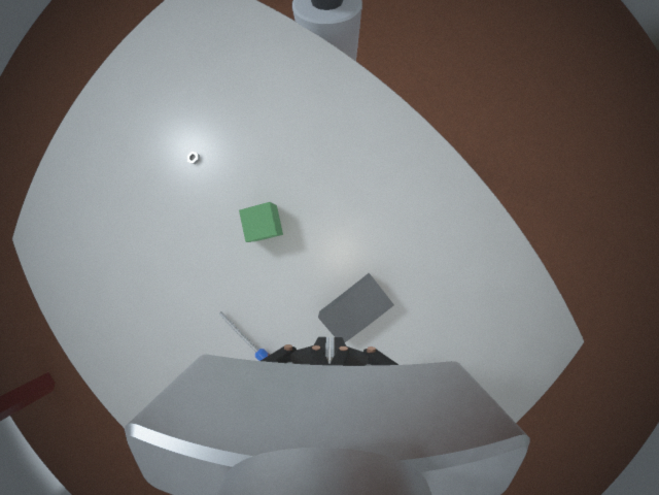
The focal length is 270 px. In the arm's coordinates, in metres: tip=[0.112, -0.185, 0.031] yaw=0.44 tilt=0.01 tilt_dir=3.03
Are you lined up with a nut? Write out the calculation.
Nut: pixel (191, 157)
Where the gripper would land: (332, 307)
Gap right in the image ~ -0.168 m
Gap up in the image ~ 0.158 m
Image right, in the arm's axes = (cos(yaw), sin(yaw)) = (cos(0.44), sin(0.44)) = (0.905, 0.426)
Image up, in the arm's axes = (-sin(yaw), cos(yaw)) = (-0.426, 0.905)
Move = gap right * image right + gap up * image up = -0.168 * (0.905, 0.426) + 0.158 * (-0.426, 0.905) = (-0.219, 0.071) m
New position = tip + move = (0.112, -0.185) + (-0.219, 0.071) = (-0.107, -0.114) m
Length of the move = sqrt((-0.219)**2 + 0.071**2) = 0.230 m
Lined up (within 0.02 m)? 0.230 >= 0.02, so no
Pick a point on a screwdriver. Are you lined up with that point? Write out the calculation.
Screwdriver: pixel (258, 352)
Where the gripper would land: (332, 307)
Gap right in the image ~ -0.078 m
Gap up in the image ~ -0.058 m
Image right, in the arm's axes = (cos(yaw), sin(yaw)) = (cos(0.44), sin(0.44)) = (0.905, 0.426)
Image up, in the arm's axes = (-sin(yaw), cos(yaw)) = (-0.426, 0.905)
Move = gap right * image right + gap up * image up = -0.078 * (0.905, 0.426) + (-0.058) * (-0.426, 0.905) = (-0.046, -0.086) m
New position = tip + move = (0.112, -0.185) + (-0.046, -0.086) = (0.066, -0.271) m
Length of the move = sqrt((-0.046)**2 + (-0.086)**2) = 0.098 m
Lined up (within 0.02 m)? 0.098 >= 0.02, so no
